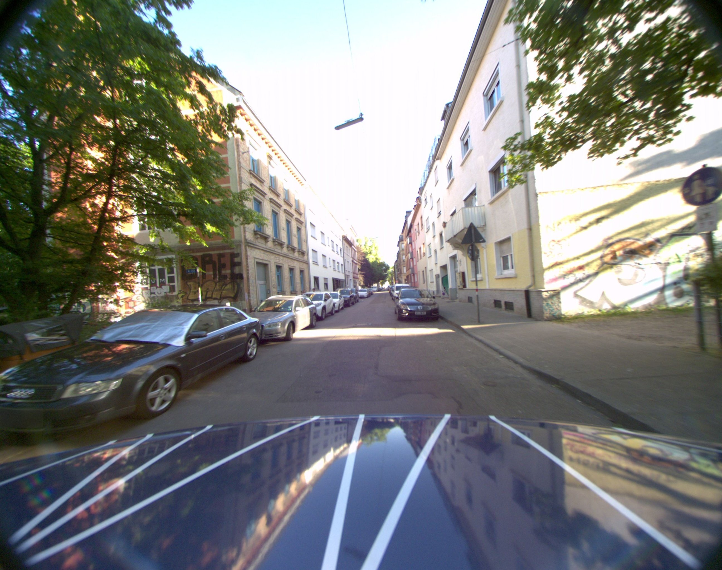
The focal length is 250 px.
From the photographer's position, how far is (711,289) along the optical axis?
370 centimetres

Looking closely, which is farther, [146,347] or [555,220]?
[555,220]

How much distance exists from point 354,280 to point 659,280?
1892 inches

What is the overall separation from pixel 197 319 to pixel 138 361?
123 cm

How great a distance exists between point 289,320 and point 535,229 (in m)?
8.44

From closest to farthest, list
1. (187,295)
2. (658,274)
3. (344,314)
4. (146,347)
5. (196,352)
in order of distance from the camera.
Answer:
(146,347), (196,352), (658,274), (187,295), (344,314)

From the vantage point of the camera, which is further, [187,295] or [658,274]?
[187,295]

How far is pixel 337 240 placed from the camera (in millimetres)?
38492

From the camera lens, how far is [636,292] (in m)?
7.49

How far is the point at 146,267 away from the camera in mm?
11185

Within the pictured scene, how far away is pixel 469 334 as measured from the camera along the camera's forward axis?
7748 millimetres

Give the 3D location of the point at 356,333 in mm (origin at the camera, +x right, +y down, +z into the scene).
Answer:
(-208, 1679, 9332)

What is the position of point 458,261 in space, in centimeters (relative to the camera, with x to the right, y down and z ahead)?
(633, -174, 1672)

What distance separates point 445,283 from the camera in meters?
22.7

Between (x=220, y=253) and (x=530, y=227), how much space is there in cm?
1356

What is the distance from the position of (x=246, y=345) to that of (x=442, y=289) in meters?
19.5

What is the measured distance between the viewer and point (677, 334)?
5.58 m

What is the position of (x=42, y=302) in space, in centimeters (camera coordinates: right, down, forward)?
(-928, 41, 736)

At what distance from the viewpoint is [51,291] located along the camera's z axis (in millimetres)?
7627

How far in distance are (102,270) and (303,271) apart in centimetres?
1400

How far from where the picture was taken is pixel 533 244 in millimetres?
8228

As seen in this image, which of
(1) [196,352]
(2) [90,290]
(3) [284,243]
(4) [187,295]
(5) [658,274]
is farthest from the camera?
(3) [284,243]

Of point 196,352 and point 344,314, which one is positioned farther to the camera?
point 344,314
